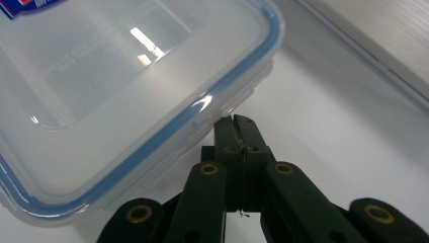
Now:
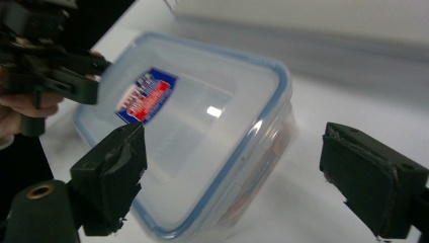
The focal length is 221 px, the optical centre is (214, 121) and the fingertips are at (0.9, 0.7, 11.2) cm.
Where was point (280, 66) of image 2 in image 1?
[275, 12]
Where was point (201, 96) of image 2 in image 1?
[141, 12]
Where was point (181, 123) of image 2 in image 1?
[102, 38]
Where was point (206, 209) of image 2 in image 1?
[122, 182]
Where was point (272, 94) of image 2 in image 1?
[255, 47]
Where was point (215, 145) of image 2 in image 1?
[153, 94]
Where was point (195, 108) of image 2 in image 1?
[130, 26]
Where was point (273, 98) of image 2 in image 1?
[255, 54]
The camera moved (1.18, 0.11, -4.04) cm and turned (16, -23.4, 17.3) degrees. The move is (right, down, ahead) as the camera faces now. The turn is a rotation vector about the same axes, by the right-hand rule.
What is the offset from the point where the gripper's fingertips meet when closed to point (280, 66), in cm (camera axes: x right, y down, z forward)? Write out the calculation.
Match in image 1: (275, 12)
Lens distortion: small
Without the rotation = (275, 12) rotated by (-16, 23.4, -17.3) degrees = (344, 41)
Disparity in x = 344 - 280 = 64 px
Pixels from centre = 344 - 214 = 130 px
Depth = (focal length * move right - pixels from centre * move ahead) / disparity = (221 * 1.18 - 130 * (-4.04)) / 64 = (260.78 - (-525.2)) / 64 = 785.98 / 64 = 12.3 cm
Right of the camera = (x - centre x) * depth / focal length = (280 - 214) * 12.3 / 221 = 3.7 cm
Down from the camera = (y - centre y) * depth / focal length = (66 - 121) * 12.3 / 221 = -3.1 cm
From the fingertips = (right, down, depth) - fingertips = (3.7, -3.1, 12.3) - (0.9, 0.7, 11.2) = (2.8, -3.8, 1.1) cm
Between the fingers? no
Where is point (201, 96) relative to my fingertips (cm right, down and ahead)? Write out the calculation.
Match in image 1: (141, 12)
Lens distortion: small
Without the rotation = (141, 12) rotated by (-16, 23.4, -17.3) degrees = (219, 95)
Disparity in x = 219 - 201 = 18 px
Pixels from centre = 219 - 214 = 5 px
Depth = (focal length * move right - pixels from centre * move ahead) / disparity = (221 * 1.18 - 5 * (-4.04)) / 18 = (260.78 - (-20.2)) / 18 = 280.98 / 18 = 15.6 cm
Right of the camera = (x - centre x) * depth / focal length = (201 - 214) * 15.6 / 221 = -0.9 cm
Down from the camera = (y - centre y) * depth / focal length = (96 - 121) * 15.6 / 221 = -1.8 cm
From the fingertips = (right, down, depth) - fingertips = (-0.9, -1.8, 15.6) - (0.9, 0.7, 11.2) = (-1.8, -2.5, 4.4) cm
Between the fingers? no
